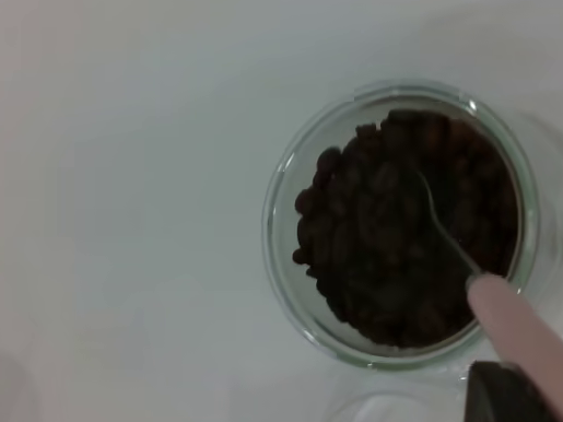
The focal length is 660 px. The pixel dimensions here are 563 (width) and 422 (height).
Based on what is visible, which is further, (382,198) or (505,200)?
(382,198)

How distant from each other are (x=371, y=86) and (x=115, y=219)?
162 millimetres

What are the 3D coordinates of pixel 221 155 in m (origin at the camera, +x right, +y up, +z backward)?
(-0.030, 0.028, -0.334)

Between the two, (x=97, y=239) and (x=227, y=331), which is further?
(x=97, y=239)

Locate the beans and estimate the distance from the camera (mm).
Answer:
[405,225], 207 mm

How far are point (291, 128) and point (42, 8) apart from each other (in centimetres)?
20.6

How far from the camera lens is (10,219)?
414mm

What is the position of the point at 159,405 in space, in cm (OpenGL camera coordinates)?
(-6.2, -9.9, -33.7)

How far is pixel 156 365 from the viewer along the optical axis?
34.1 cm

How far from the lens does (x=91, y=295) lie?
0.37 metres

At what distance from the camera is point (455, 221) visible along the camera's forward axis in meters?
0.20

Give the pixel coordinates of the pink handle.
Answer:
(530, 339)

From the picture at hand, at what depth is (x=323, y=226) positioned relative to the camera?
0.711 ft

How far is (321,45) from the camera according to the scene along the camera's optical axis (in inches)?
12.26

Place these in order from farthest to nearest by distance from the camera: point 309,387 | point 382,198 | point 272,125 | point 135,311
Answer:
point 135,311
point 272,125
point 309,387
point 382,198

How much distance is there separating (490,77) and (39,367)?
11.43 inches

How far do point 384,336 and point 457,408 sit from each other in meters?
0.07

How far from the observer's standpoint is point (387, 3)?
29.6cm

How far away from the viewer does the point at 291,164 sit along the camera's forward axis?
224 mm
